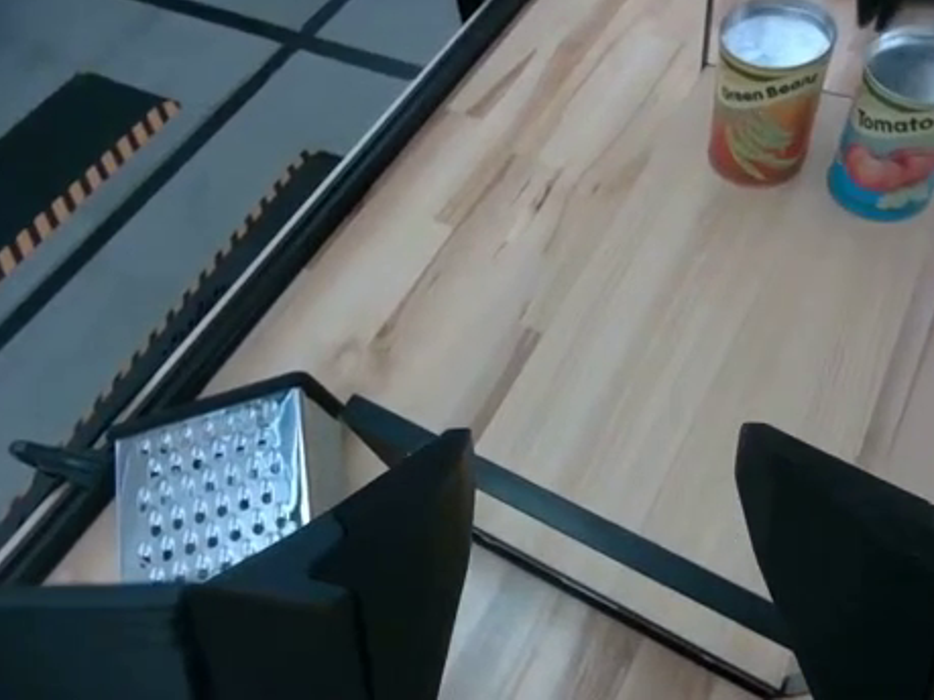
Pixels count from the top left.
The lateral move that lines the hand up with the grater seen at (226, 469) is 8 in to the left.
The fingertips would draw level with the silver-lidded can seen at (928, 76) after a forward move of 12 in.
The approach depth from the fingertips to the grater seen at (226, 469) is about 9 in.
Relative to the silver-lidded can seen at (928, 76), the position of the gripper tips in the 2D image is lower.
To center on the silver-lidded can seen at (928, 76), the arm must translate right.
